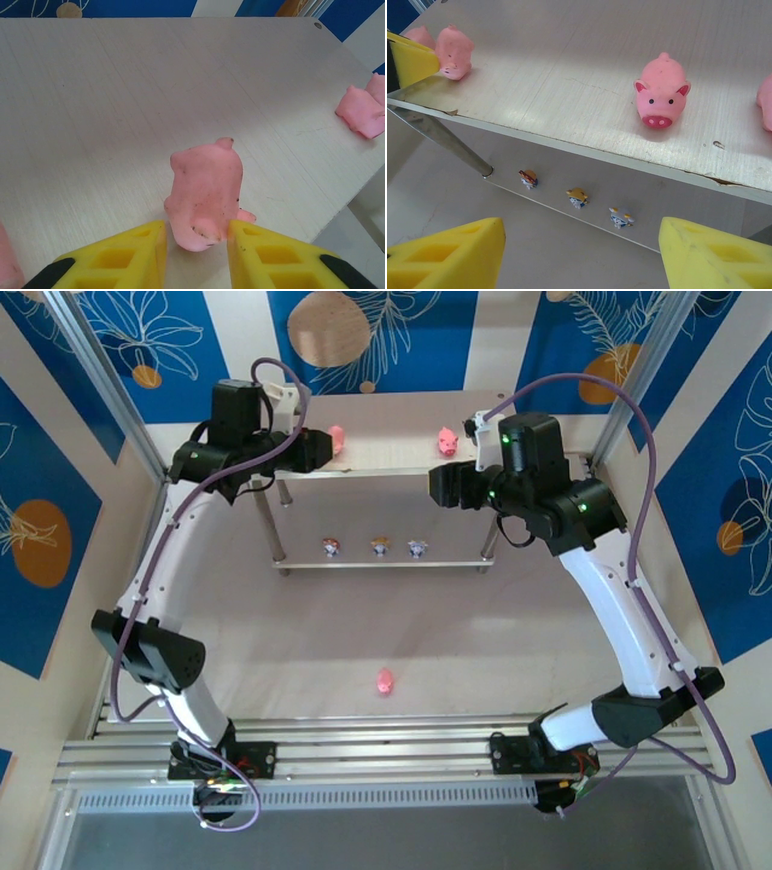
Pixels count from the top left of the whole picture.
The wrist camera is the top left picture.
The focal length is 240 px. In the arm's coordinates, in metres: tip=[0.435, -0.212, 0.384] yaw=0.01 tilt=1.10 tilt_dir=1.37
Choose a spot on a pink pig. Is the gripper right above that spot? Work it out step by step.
Pink pig: at (204, 198)
Spot straight below the gripper: (196, 232)
Error right in the picture ≈ -0.004 m
Error up in the picture ≈ 0.007 m
Picture right, in the arm's axes = (cos(yaw), sin(yaw)) = (cos(0.01), sin(0.01)) = (1.000, 0.010)
Picture up, in the arm's axes = (-sin(yaw), cos(yaw)) = (-0.010, 1.000)
Move = error right · picture right + error up · picture up = -0.004 · (1.000, 0.010) + 0.007 · (-0.010, 1.000) = (-0.004, 0.007) m
Target = tip + move = (0.435, -0.212) + (-0.004, 0.007) = (0.431, -0.205) m
Length of the move = √((-0.004)² + 0.007²) = 0.008 m
Lined up (within 0.02 m)? 0.008 < 0.02, so yes
